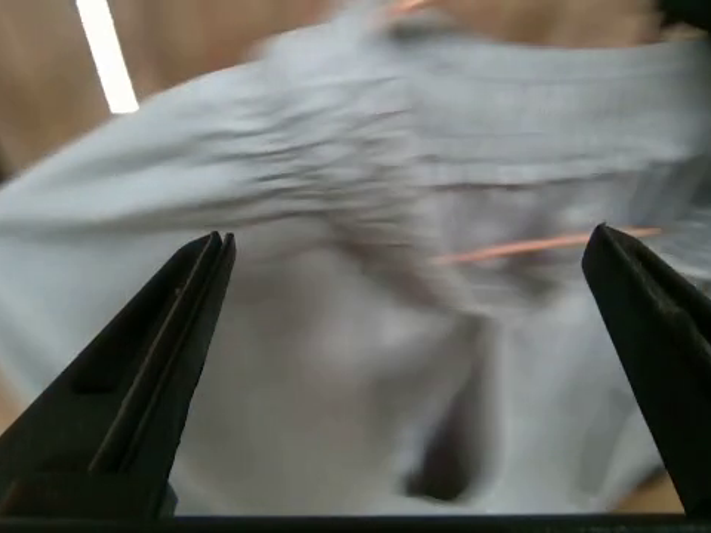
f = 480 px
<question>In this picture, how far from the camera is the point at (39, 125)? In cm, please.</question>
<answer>64.8 centimetres</answer>
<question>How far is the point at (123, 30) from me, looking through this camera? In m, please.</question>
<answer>0.606 metres</answer>
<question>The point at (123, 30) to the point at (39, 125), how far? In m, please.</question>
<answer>0.175 metres</answer>
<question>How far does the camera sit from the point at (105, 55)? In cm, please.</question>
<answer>61.8 centimetres</answer>
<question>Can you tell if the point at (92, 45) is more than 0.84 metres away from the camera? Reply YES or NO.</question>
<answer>NO</answer>
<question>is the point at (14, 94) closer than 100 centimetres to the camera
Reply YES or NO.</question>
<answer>YES</answer>
